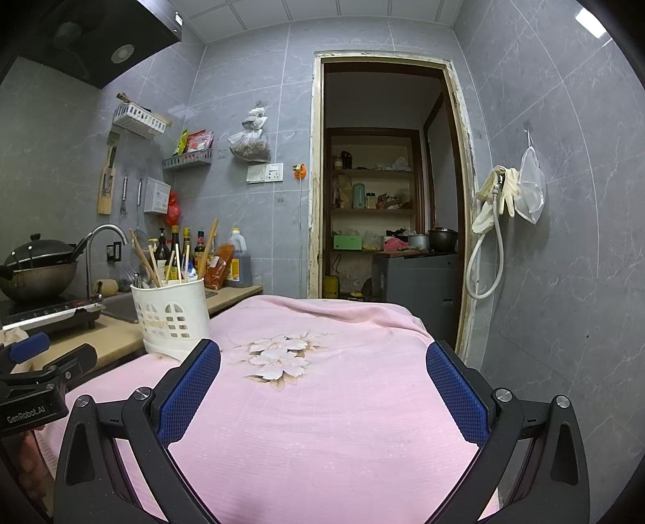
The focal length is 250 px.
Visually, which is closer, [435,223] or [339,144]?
[435,223]

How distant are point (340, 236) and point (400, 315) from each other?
1.715m

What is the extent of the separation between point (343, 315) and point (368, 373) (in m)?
0.255

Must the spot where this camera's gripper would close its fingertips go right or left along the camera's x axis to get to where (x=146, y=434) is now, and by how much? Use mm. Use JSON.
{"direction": "left", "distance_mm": 50}

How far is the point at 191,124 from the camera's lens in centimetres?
107.1

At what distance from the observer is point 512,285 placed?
30.31 inches

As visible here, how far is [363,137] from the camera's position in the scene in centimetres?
218.5

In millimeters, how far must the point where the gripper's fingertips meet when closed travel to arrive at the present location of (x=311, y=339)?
349

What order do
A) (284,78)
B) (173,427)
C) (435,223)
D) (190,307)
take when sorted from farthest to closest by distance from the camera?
1. (435,223)
2. (284,78)
3. (190,307)
4. (173,427)

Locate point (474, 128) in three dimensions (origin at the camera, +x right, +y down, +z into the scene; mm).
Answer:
(741, -674, 876)

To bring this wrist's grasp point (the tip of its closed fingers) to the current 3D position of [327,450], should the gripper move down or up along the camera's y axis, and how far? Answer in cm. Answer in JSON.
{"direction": "down", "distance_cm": 12.5}

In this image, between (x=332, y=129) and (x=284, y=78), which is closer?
(x=284, y=78)

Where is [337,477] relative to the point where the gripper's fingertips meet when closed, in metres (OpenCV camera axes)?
(0.013, 0.128, 0.016)

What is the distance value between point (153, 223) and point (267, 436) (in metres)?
1.154

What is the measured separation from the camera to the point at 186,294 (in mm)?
325

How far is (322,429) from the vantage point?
0.690ft

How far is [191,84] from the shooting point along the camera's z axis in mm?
1028

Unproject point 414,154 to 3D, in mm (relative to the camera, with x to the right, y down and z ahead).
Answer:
(895, -1088, 2055)

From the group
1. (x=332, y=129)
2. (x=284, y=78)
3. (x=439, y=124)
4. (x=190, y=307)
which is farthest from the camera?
(x=332, y=129)

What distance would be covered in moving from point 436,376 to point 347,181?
7.796 ft

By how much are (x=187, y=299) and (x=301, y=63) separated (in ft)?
4.266

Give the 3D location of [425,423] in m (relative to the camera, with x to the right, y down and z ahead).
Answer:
(0.109, 0.159, 0.203)

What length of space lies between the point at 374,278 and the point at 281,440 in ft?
5.228

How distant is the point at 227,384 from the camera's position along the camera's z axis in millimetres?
279

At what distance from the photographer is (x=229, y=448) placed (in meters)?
0.168

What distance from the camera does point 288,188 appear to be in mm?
1034

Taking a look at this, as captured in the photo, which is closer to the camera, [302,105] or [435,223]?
[302,105]
